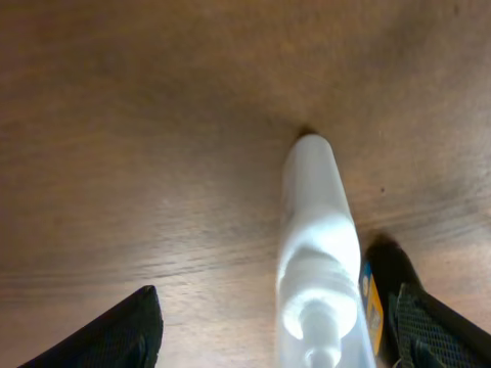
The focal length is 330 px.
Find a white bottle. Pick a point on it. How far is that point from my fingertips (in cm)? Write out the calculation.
Where the fingertips would meet: pixel (277, 302), depth ≈ 9.5 cm
White bottle: pixel (322, 341), depth ≈ 9.9 cm
Ahead = object depth - fingertip depth = 9.9 - 9.5 = 0.4 cm
Right of the fingertips ≈ 1.3 cm
Down from the fingertips ≈ 1.3 cm
Total distance = sqrt(ahead^2 + right^2 + down^2) = sqrt(0.4^2 + 1.3^2 + 1.3^2) = 1.9 cm
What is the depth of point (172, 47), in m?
0.187
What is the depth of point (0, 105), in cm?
20.9
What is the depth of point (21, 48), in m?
0.192
